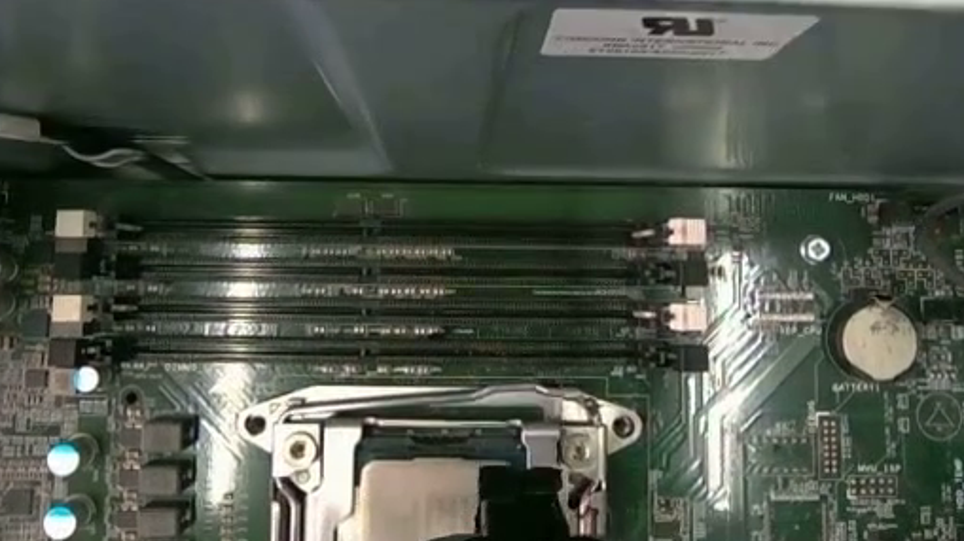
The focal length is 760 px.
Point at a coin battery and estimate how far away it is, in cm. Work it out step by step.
Position in the image: (870, 337)
Opposite edges: (828, 341), (919, 341)
Span in the image = 919 - 828 = 91 px
Physical span: about 2.3 cm
Distance from the camera = focal length * physical span / span in the image = 760 * 2.3 / 91 = 19.2 cm
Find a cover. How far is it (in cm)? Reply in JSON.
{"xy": [334, 473], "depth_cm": 18.4}
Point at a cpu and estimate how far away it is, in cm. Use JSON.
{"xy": [391, 517], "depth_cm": 18.2}
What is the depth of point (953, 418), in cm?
19.7
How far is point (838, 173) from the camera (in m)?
0.188
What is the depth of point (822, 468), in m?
0.194
